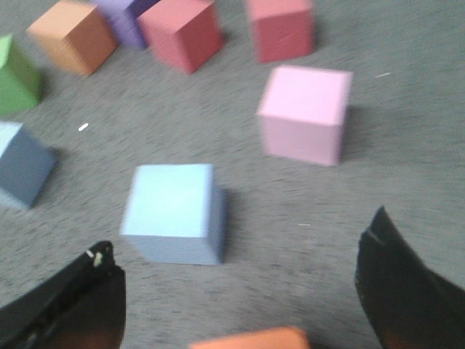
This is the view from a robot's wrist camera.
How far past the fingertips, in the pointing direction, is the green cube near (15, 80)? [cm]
Roughly 30.9 centimeters.

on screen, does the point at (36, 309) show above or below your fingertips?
The point at (36, 309) appears below the fingertips in the image.

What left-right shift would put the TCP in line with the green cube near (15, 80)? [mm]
Probably 244 millimeters left.

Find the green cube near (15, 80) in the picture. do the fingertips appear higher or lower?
In the picture, the fingertips appear lower than the green cube near (15, 80).

